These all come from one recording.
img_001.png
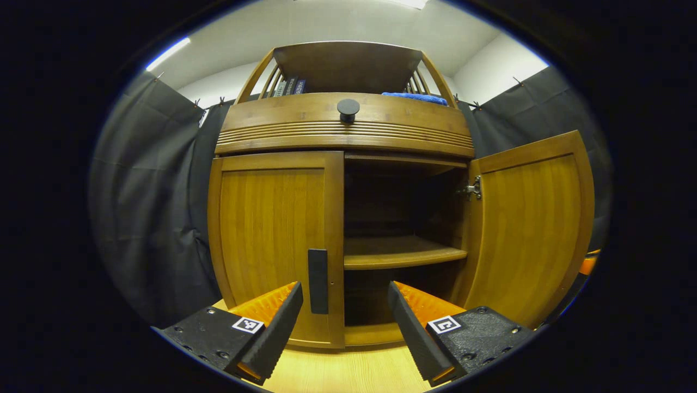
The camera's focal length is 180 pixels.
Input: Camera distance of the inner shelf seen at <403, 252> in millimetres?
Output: 372 millimeters.
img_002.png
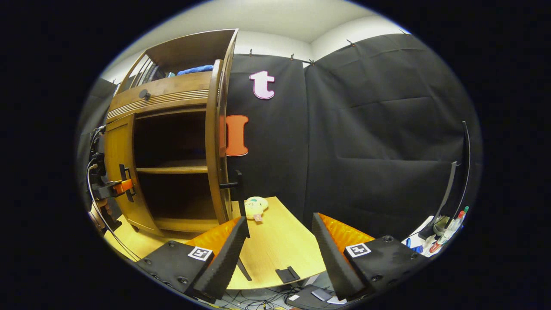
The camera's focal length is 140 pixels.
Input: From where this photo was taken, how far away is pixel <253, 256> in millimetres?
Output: 411 millimeters.
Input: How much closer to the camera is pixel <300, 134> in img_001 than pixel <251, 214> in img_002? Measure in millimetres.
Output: 451 millimeters.
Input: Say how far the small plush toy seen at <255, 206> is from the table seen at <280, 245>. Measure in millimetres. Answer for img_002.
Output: 349 millimeters.
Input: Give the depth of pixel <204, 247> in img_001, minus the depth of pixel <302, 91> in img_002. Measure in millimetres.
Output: -344 millimeters.
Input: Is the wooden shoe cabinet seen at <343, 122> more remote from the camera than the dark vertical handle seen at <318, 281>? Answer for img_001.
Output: Yes.
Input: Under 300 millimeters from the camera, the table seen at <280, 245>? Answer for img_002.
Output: No.
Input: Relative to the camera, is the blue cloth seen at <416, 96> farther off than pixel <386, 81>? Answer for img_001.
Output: No.
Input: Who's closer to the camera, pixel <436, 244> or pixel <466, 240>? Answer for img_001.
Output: Pixel <466, 240>.
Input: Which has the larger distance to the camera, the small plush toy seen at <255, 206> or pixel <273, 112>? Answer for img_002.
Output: Pixel <273, 112>.
